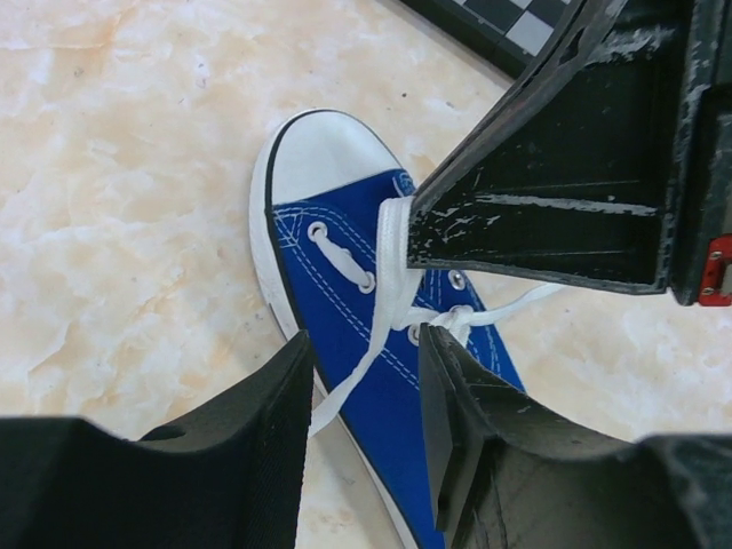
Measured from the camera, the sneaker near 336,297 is 0.221 m away.
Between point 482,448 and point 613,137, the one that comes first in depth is point 482,448.
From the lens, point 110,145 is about 0.262 m away.
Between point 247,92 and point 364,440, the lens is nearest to point 364,440.
